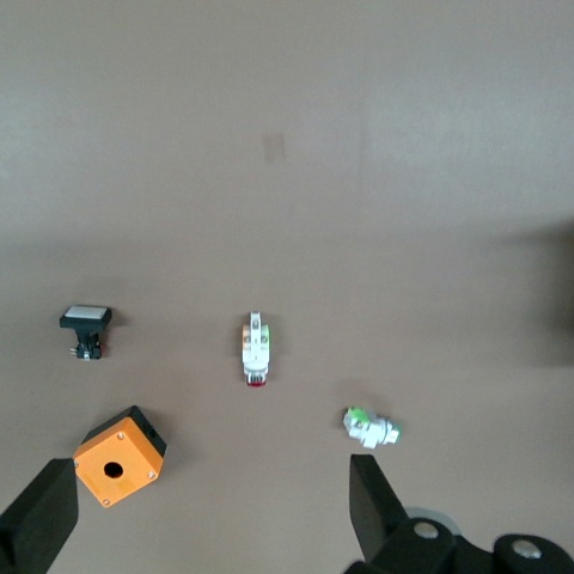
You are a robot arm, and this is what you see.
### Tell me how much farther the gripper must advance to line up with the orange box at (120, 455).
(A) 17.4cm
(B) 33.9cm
B

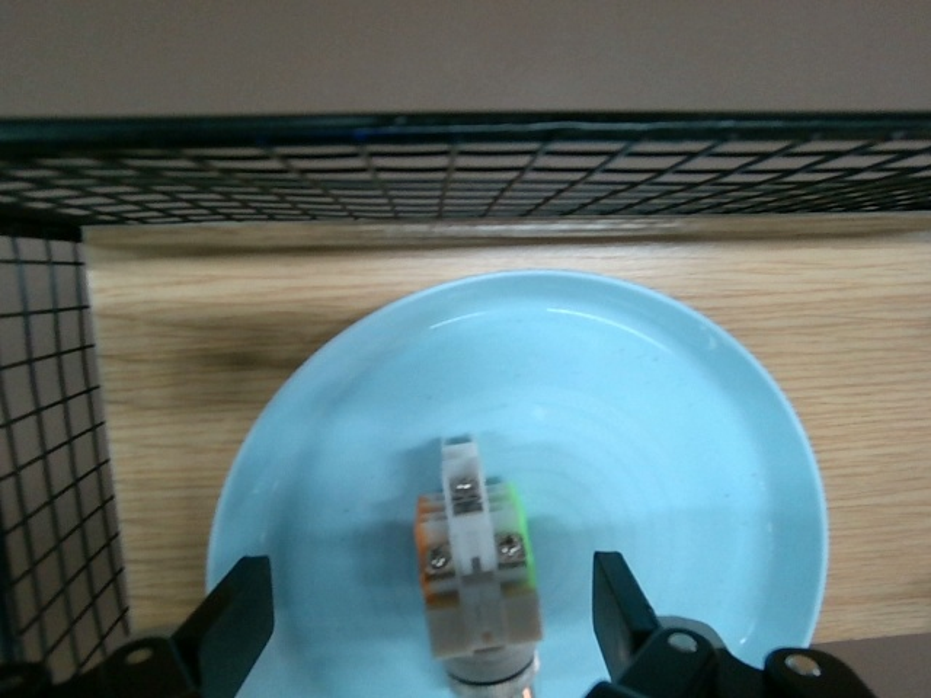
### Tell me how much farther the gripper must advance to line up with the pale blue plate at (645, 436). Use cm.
2.1cm

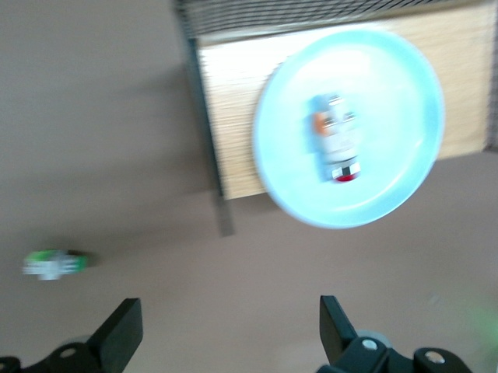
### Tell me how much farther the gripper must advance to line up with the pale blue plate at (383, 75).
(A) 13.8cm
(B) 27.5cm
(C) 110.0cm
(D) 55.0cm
A

